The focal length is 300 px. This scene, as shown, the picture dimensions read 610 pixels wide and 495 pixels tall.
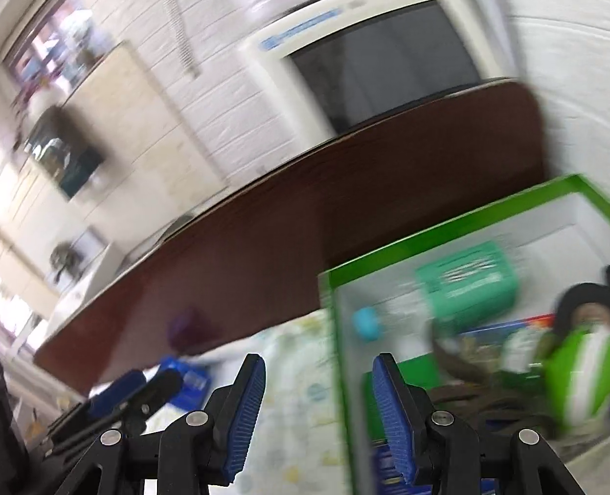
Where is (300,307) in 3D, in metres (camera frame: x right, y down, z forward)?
(-0.005, 0.059, 0.295)

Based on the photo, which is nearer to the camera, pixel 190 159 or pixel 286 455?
pixel 286 455

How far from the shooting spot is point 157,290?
0.913ft

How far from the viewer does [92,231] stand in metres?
0.798

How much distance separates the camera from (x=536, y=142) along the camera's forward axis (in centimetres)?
19.3

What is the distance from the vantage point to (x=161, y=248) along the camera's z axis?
249 mm

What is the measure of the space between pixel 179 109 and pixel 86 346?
57.0 cm

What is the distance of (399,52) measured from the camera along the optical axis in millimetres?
208

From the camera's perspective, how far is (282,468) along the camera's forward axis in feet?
0.701

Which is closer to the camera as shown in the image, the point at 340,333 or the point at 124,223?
the point at 340,333

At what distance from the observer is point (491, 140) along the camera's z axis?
0.646ft

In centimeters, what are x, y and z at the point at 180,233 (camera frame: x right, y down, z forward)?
(-10.6, -1.4, 24.2)

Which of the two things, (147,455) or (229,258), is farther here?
(229,258)

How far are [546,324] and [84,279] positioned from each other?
43.35 inches

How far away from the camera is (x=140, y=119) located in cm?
63.9

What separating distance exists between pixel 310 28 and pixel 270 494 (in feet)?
1.314

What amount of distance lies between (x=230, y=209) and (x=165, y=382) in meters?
0.137

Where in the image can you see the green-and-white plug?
(581,379)
